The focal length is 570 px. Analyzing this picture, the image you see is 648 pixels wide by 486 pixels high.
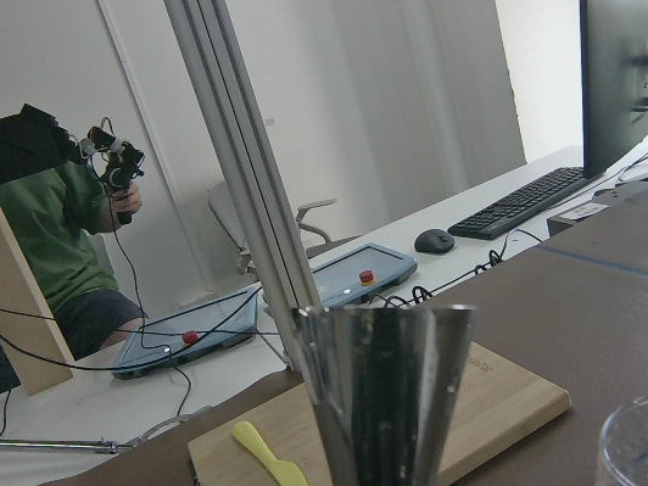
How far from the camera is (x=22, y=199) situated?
150.6 centimetres

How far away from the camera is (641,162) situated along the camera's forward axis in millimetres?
1409

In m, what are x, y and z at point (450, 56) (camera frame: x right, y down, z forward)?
(0.578, -0.856, 2.568)

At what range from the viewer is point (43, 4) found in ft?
7.367

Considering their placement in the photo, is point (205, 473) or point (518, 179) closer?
point (205, 473)

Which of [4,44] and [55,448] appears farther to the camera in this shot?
[4,44]

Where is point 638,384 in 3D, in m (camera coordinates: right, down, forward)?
(0.294, 0.132, 0.523)

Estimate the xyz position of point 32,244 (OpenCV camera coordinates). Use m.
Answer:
(-0.763, 0.003, 1.504)

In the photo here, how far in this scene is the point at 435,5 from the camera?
8.284 ft

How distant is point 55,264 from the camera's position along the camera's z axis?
1528 millimetres

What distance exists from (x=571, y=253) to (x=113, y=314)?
1.129m

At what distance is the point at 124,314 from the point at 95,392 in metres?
0.394

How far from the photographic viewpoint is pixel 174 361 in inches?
43.74

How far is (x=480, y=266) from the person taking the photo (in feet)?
3.158

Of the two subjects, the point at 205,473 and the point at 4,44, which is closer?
the point at 205,473

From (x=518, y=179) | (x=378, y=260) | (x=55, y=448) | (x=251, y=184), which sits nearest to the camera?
(x=251, y=184)

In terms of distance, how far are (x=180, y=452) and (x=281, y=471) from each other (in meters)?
0.173

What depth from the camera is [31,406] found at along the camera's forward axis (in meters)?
1.149

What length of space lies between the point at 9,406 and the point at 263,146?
886mm

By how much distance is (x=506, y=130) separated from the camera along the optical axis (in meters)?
2.477

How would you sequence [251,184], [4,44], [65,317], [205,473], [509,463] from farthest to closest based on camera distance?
[4,44], [65,317], [251,184], [205,473], [509,463]

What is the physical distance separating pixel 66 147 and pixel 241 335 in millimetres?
529

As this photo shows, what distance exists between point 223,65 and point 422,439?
59.2 cm
